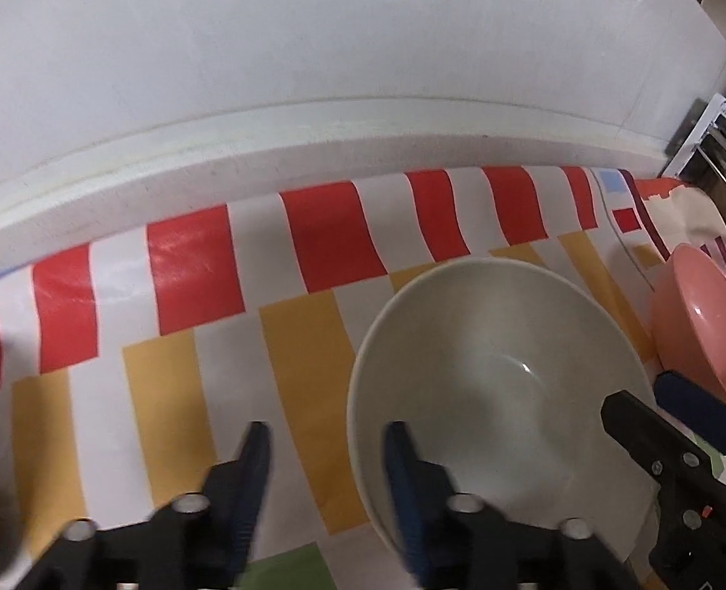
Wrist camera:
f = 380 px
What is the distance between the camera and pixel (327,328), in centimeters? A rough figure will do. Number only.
17
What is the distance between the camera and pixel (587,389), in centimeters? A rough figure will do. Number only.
14
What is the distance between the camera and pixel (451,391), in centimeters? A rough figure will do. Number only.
15
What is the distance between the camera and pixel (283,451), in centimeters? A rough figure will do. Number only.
14
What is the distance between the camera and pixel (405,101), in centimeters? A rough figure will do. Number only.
20
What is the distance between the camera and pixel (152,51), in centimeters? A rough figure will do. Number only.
13
